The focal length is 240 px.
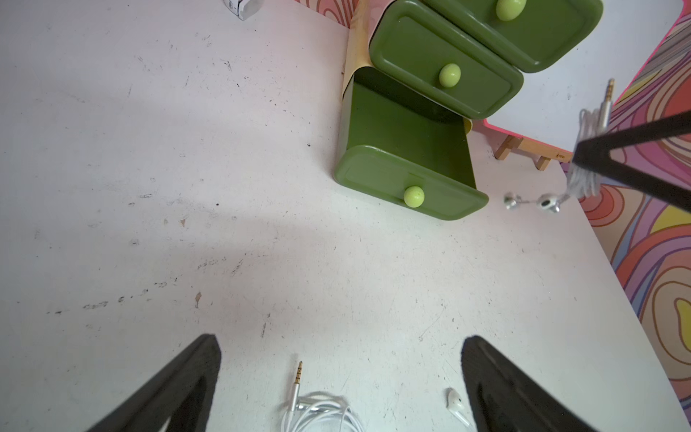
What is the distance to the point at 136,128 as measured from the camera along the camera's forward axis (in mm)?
221

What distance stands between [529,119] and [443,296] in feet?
1.24

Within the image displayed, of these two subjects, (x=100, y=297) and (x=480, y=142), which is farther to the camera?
(x=480, y=142)

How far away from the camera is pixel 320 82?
0.36 metres

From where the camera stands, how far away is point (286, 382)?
19.5 cm

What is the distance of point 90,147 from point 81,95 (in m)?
0.05

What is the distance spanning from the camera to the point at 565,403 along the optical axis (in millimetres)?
313

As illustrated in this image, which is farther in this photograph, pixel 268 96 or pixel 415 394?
pixel 268 96

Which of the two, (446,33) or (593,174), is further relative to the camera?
(446,33)

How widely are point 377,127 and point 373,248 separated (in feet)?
0.58

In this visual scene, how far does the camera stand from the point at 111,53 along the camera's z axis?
24.0cm

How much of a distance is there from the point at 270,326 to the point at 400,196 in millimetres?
200

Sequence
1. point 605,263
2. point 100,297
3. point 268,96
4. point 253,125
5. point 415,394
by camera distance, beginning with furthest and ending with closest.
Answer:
point 605,263 → point 268,96 → point 253,125 → point 415,394 → point 100,297

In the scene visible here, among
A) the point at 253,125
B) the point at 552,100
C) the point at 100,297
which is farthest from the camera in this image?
the point at 552,100

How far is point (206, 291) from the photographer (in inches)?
7.70

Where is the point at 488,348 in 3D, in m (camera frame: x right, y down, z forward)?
(0.049, 0.043, 0.084)

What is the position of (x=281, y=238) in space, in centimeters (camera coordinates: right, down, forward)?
(-6.3, 2.1, 23.9)

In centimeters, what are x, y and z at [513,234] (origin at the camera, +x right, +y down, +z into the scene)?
(29.0, 3.0, 41.8)

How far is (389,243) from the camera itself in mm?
295

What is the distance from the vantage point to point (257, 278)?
0.709 ft

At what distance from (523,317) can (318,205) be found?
326 millimetres

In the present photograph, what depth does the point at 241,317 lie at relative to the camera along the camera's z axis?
19.9 cm

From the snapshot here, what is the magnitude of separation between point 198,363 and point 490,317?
1.129ft
